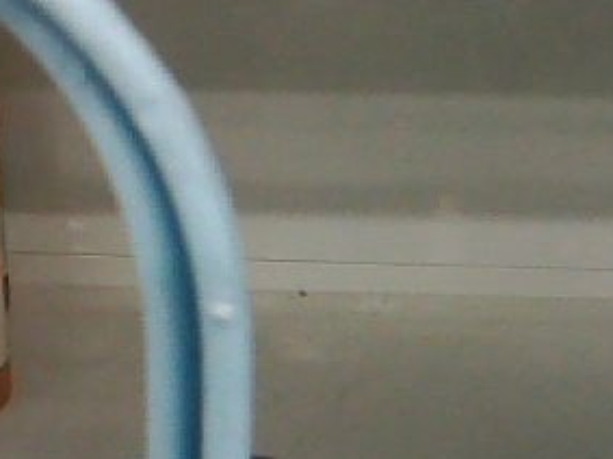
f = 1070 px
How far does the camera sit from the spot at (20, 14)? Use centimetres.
It's 9.1 centimetres away.
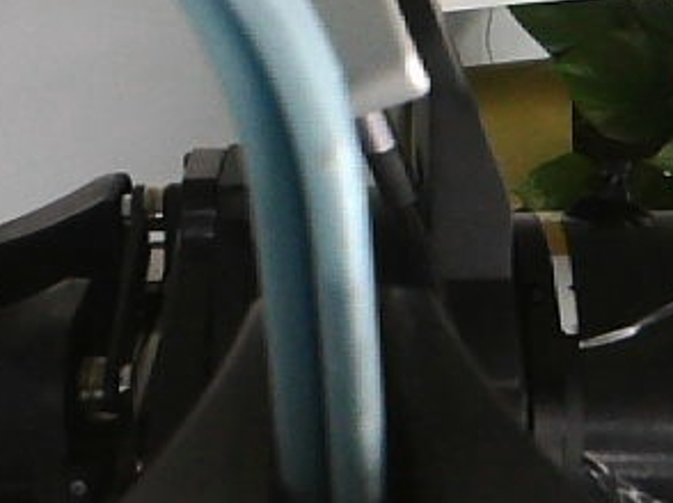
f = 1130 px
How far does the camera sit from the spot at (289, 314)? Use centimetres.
It's 8.7 centimetres away.
